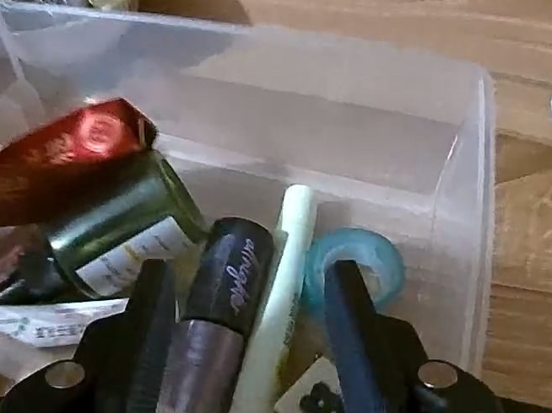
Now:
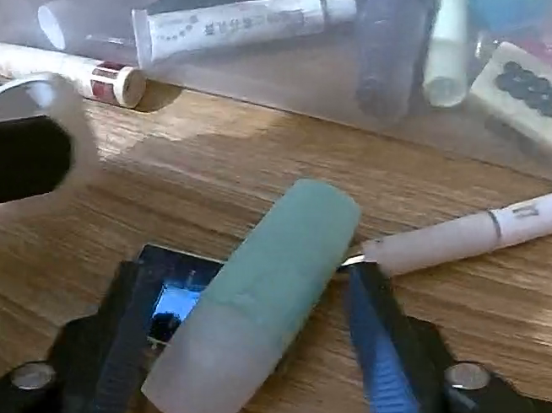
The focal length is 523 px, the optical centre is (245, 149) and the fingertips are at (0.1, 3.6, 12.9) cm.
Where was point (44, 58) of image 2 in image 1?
out of view
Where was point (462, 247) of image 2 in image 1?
out of view
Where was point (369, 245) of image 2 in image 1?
out of view
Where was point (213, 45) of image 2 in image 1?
[45, 346]
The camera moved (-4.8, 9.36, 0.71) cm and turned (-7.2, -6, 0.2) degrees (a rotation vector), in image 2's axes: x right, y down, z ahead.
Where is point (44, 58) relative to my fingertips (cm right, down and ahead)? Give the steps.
Same point in image 1: out of view, so can't triangulate
Estimated depth ≈ 20.0 cm
Right of the camera ≈ -8.2 cm
Down from the camera ≈ -3.7 cm
Offset = (right, down, depth) - fingertips = (-8.2, -3.7, 20.0) - (0.1, 3.6, 12.9) = (-8.3, -7.3, 7.1) cm
Would the fingertips close on that exact spot? no
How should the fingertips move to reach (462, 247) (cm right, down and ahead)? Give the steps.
Same point in image 1: out of view, so can't triangulate
Estimated depth ≈ 13.2 cm
Right of the camera ≈ 5.9 cm
Down from the camera ≈ 2.7 cm
Offset = (right, down, depth) - fingertips = (5.9, 2.7, 13.2) - (0.1, 3.6, 12.9) = (5.8, -0.9, 0.3) cm
Would the fingertips close on that exact spot? no
